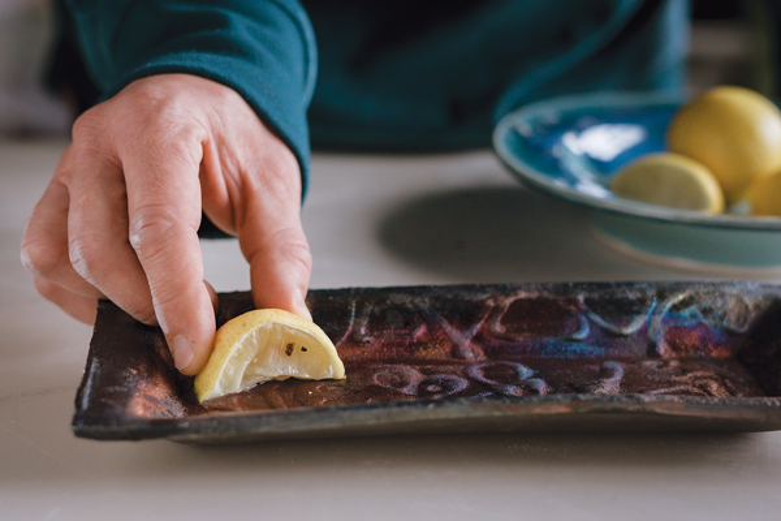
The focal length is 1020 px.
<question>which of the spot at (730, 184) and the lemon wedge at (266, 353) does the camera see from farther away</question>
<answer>The spot at (730, 184)</answer>
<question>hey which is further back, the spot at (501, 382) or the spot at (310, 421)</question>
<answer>The spot at (501, 382)</answer>
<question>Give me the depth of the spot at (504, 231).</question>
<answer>22.2 inches</answer>
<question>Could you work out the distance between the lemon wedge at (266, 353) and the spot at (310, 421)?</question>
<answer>2.2 inches</answer>
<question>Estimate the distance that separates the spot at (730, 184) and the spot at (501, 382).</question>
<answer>8.9 inches</answer>
